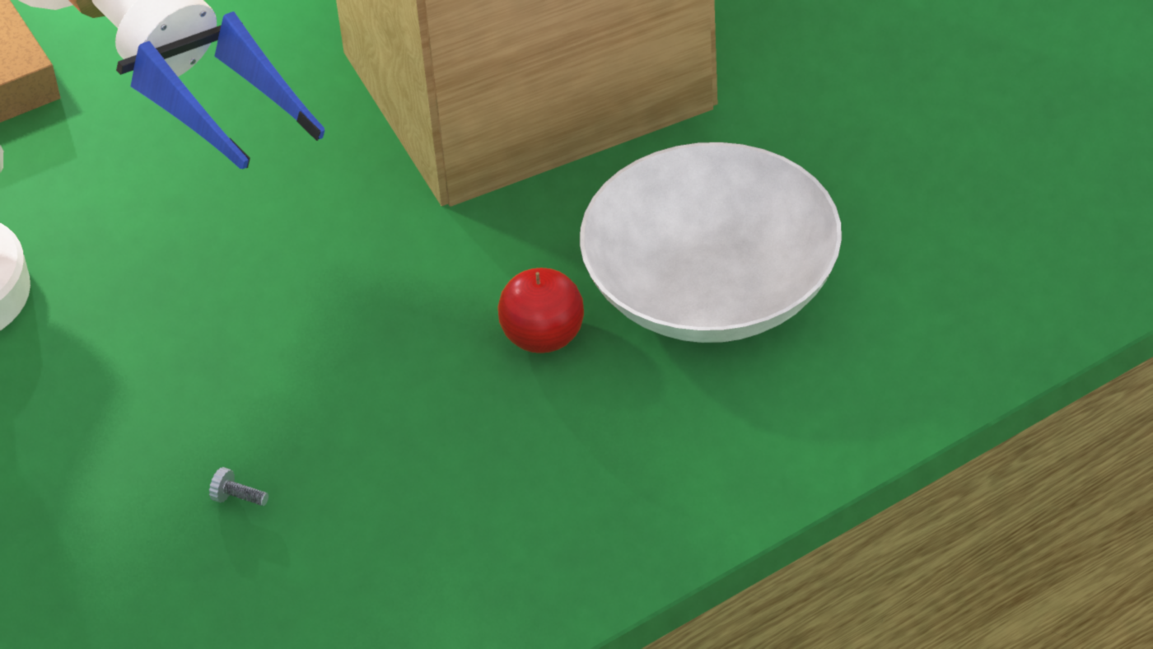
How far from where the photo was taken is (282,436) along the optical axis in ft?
7.501

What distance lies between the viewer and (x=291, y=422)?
7.530 feet

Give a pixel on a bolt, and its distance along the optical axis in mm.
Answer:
(229, 487), 2238 mm

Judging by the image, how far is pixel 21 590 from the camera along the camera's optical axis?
220.6cm

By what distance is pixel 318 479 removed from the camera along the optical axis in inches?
88.88

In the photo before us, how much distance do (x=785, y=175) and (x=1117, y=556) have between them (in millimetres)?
750

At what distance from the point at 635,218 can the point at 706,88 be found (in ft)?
0.479

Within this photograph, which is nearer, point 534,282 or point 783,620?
point 534,282

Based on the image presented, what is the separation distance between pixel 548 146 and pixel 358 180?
0.487 ft

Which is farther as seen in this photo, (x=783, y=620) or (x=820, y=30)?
(x=783, y=620)

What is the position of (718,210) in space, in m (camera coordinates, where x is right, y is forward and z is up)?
(0.105, 2.394, 0.085)

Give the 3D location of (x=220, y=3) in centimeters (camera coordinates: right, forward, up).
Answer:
(-28.7, 260.3, 25.8)

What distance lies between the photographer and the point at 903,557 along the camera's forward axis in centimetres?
297.0

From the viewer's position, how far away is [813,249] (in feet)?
7.701

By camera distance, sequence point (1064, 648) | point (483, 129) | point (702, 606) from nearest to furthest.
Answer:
point (702, 606)
point (483, 129)
point (1064, 648)

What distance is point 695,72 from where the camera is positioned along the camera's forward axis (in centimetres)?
245.1

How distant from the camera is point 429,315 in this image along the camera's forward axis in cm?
235.7

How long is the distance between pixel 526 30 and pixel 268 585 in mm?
452
